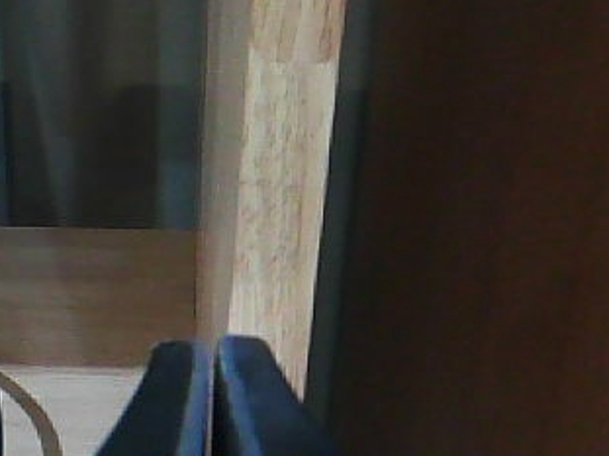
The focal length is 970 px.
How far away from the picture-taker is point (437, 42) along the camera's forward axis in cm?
54.7

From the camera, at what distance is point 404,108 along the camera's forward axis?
61.2 cm

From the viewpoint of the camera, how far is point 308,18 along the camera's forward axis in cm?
19.2

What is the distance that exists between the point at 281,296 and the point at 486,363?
28.3 centimetres

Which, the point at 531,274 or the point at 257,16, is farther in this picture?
the point at 531,274

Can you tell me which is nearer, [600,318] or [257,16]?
[257,16]

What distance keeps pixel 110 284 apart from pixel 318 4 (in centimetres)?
31.3

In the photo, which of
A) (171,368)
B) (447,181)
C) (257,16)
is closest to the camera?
(171,368)

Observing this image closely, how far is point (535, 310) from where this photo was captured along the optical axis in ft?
1.421

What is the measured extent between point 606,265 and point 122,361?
204 mm

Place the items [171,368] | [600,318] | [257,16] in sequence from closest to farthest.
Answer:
[171,368] → [257,16] → [600,318]

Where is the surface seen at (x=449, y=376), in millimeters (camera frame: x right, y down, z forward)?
(77, 80, 537)

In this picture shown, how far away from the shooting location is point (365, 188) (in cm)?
68.8

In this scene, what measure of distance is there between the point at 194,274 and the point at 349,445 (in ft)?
0.938

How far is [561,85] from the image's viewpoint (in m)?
0.405

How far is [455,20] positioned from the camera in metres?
0.516

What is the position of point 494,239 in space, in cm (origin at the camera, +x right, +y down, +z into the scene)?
(8.9, 0.5, 47.1)

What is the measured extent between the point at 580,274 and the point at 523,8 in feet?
0.399

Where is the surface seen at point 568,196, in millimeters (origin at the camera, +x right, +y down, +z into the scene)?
(105, -13, 402)

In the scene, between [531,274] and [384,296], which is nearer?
[531,274]

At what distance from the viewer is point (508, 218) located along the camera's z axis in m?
0.456

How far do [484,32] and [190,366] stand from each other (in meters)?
0.394

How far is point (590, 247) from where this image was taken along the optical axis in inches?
15.18
